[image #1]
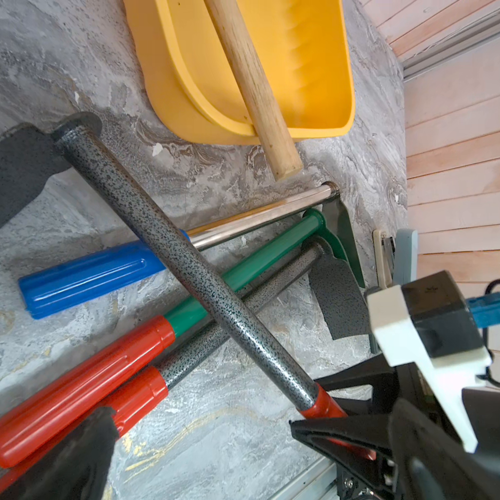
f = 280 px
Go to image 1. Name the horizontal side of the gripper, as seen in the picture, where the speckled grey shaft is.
left
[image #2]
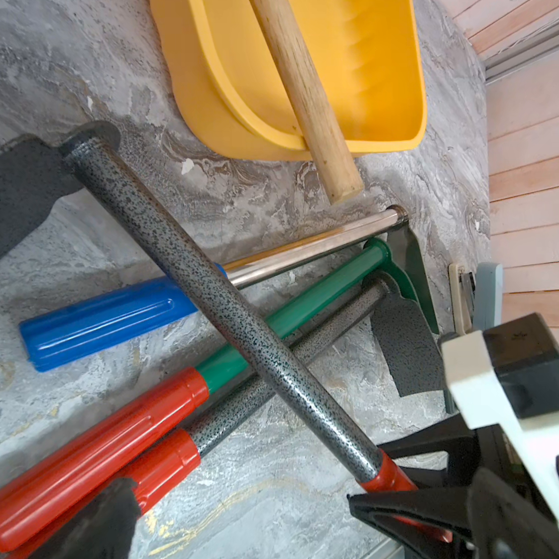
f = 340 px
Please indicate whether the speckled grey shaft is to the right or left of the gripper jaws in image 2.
left
